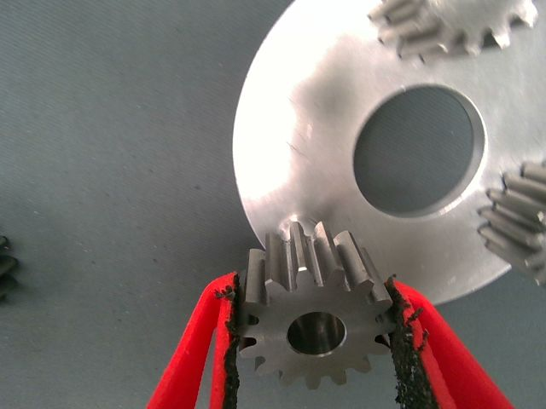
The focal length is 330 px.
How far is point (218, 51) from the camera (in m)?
0.114
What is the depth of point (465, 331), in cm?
16.3
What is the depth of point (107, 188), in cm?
12.7
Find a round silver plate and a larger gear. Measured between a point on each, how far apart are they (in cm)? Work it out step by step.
Round silver plate: at (321, 74), depth ≈ 11.2 cm
Larger gear: at (317, 302), depth ≈ 8.1 cm
Gap across the image ≈ 6.8 cm
Depth gap = 11.2 - 8.1 = 3.1 cm
Total distance = sqrt(gap across the image^2 + depth gap^2) = sqrt(6.8^2 + 3.1^2) = 7.5 cm
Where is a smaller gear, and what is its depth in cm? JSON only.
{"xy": [514, 232], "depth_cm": 11.9}
